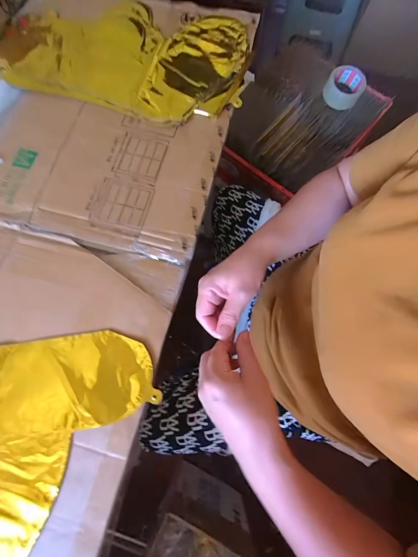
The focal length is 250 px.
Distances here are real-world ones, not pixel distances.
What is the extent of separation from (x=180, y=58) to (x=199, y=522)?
107.1 cm

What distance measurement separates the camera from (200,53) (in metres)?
0.463

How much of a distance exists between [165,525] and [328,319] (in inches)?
30.75

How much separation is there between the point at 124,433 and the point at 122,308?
14.8cm

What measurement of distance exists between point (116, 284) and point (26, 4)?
62.6cm

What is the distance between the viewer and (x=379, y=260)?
0.735 ft

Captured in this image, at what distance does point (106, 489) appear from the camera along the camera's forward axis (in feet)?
0.947

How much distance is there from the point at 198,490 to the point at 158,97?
1.097m

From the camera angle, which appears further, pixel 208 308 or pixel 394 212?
pixel 208 308

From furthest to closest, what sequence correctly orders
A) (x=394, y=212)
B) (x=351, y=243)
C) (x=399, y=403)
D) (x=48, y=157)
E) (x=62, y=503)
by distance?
(x=48, y=157) > (x=62, y=503) > (x=351, y=243) > (x=394, y=212) > (x=399, y=403)

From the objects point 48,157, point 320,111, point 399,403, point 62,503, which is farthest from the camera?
point 320,111

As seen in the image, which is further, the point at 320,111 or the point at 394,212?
the point at 320,111

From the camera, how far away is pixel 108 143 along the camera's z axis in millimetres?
412

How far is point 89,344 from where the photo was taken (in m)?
0.329

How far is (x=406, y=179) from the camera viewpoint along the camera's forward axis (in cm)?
22.7

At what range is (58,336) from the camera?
33.0 centimetres

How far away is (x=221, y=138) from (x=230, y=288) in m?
0.275

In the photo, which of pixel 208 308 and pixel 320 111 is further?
pixel 320 111

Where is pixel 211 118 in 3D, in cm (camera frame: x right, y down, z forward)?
(0.4, -26.8, 42.8)

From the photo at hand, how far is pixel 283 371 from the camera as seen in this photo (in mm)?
377

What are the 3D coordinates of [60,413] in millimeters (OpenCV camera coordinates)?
(-180, 164, 309)

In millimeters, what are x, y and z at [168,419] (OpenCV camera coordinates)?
(-81, 280, 504)

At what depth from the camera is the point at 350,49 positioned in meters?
1.438
